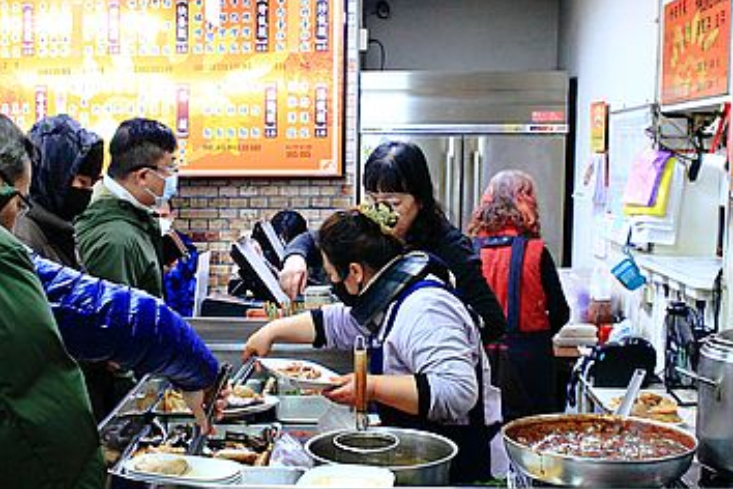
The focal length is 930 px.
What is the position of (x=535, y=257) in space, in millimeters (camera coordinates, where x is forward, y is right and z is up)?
(4247, 777, -60)

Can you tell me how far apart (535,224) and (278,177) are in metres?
2.48

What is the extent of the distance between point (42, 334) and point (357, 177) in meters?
5.33

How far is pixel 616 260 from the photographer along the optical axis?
16.7 ft

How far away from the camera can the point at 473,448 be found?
2418 mm

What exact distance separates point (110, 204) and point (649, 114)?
8.53ft

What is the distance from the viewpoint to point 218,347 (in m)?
3.13

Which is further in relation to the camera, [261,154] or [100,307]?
[261,154]

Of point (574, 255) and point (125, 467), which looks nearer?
point (125, 467)

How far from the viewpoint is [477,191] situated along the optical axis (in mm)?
6614

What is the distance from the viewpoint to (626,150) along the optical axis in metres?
5.04

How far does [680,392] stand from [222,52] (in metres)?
4.04

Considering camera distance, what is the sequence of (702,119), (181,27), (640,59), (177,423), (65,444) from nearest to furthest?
1. (65,444)
2. (177,423)
3. (702,119)
4. (640,59)
5. (181,27)

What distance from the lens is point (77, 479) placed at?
1334 millimetres

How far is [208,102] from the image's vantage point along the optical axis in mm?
6241

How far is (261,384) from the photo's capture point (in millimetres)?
2783

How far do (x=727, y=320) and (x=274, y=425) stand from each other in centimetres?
181

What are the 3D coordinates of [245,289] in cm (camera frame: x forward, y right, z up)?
(479, -62, -22)

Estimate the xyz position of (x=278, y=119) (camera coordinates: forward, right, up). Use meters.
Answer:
(6.26, -0.59, 0.85)

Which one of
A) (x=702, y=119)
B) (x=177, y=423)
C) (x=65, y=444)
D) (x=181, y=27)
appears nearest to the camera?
(x=65, y=444)

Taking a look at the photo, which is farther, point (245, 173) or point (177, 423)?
point (245, 173)

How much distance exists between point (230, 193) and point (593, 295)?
8.75ft

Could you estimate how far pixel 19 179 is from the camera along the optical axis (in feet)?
7.96
